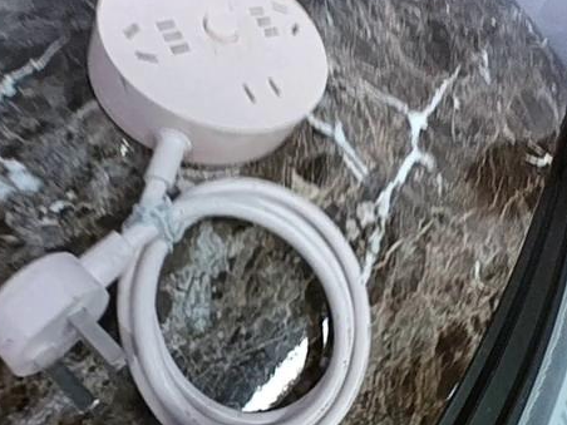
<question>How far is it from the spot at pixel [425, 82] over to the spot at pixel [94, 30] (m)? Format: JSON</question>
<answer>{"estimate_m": 0.213}</answer>
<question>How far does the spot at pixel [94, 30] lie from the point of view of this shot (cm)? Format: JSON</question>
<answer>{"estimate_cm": 14.0}</answer>
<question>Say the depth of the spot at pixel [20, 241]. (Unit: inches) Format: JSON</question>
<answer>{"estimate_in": 5.0}</answer>
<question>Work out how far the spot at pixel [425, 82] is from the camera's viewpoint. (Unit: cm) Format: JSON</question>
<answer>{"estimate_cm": 27.3}</answer>
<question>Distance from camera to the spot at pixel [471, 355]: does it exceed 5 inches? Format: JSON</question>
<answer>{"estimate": true}</answer>
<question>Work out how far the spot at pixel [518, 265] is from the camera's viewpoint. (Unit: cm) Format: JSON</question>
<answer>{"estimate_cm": 25.3}</answer>
